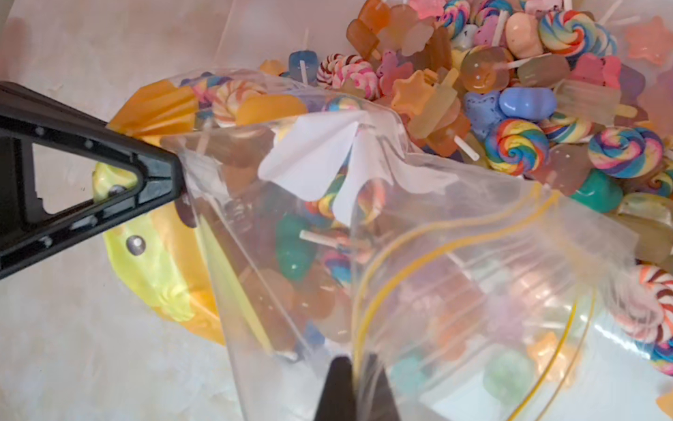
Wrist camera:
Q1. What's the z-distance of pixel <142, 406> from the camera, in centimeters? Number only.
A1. 35.5

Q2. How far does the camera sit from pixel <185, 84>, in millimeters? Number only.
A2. 192

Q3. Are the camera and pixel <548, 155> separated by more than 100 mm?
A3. yes

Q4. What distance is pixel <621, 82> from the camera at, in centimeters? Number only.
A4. 20.9

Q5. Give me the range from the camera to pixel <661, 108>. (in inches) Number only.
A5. 7.8

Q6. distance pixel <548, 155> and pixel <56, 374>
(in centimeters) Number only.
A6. 40.5

